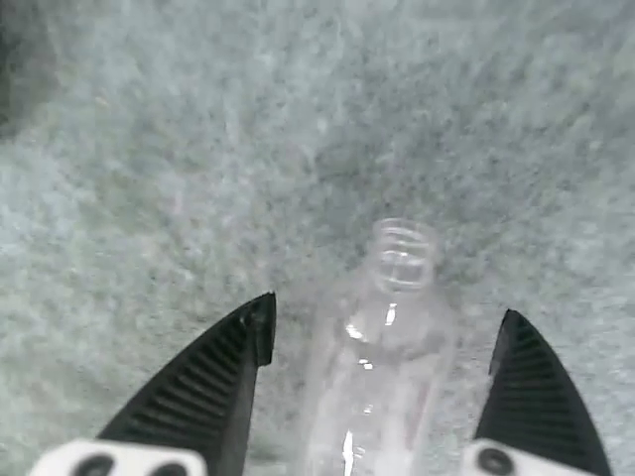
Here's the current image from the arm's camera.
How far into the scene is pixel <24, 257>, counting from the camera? About 148mm.
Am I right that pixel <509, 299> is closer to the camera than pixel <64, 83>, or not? Nope
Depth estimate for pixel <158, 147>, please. Somewhere near 132mm.
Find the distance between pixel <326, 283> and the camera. Maybe 150mm.
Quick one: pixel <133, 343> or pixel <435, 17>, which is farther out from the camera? Pixel <133, 343>, I'd say.
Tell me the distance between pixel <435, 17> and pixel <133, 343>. approx 143mm
